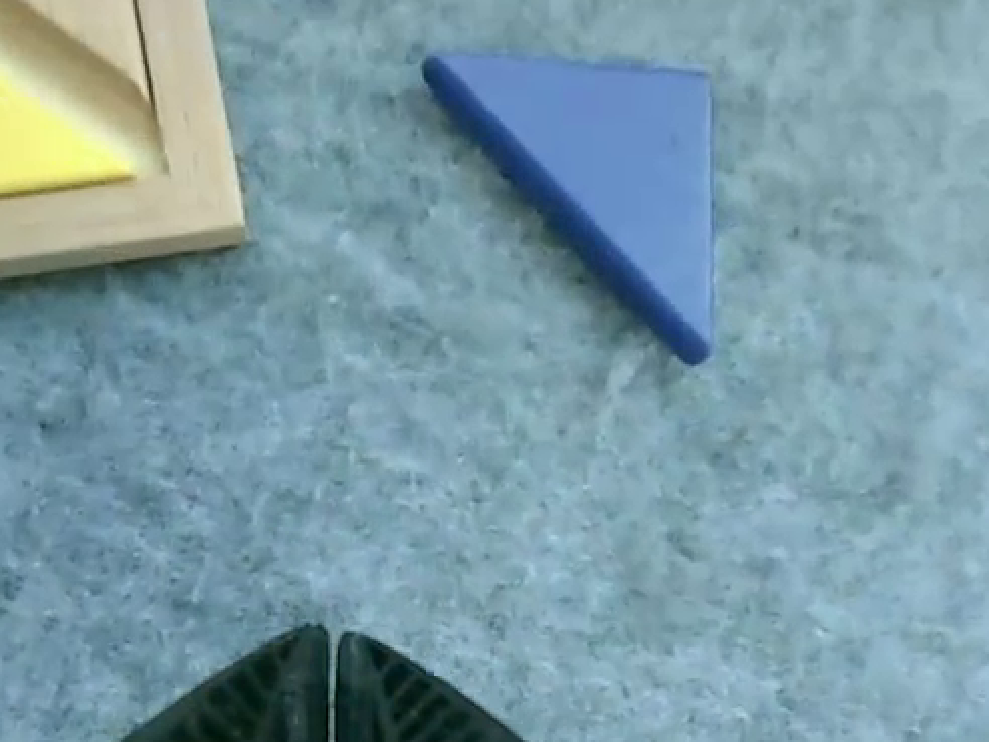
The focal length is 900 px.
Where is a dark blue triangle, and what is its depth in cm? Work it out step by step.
Location: (606, 169)
Opposite edges: (551, 222), (707, 76)
Span in pixels = √((707 − 551)² + (222 − 76)²) = 214 px
Actual span ≈ 3.9 cm
Distance from the camera = focal length × actual span / span in pixels = 900 × 3.9 / 214 = 16.4 cm
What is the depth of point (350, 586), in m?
0.150
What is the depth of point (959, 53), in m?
0.166
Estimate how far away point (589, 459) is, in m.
0.156
